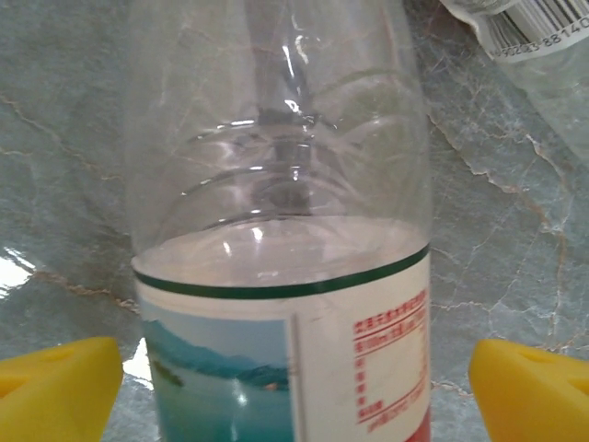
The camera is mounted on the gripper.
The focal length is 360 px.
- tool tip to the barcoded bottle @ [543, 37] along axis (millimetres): 32
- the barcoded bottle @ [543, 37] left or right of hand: right
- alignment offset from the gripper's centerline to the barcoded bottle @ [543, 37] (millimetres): 61 right, 74 up
